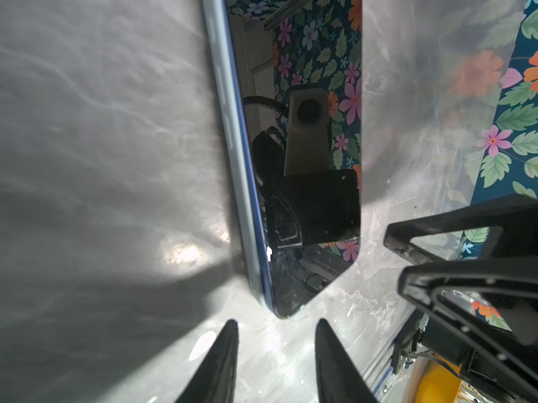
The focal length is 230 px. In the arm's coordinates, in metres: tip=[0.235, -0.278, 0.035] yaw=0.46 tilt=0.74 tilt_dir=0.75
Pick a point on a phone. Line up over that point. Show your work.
Phone: pixel (281, 184)
Spot straight below the gripper: (277, 334)
Error right in the picture ≈ 0.018 m
Error up in the picture ≈ 0.055 m
Picture right, in the arm's axes = (cos(yaw), sin(yaw)) = (cos(0.46), sin(0.46)) = (0.896, 0.444)
Picture up, in the arm's axes = (-sin(yaw), cos(yaw)) = (-0.444, 0.896)
Move = error right · picture right + error up · picture up = 0.018 · (0.896, 0.444) + 0.055 · (-0.444, 0.896) = (-0.008, 0.057) m
New position = tip + move = (0.235, -0.278) + (-0.008, 0.057) = (0.227, -0.221) m
Length of the move = √((-0.008)² + 0.057²) = 0.058 m
Lined up already (within 0.02 m)? 0.058 ≥ 0.02, so no
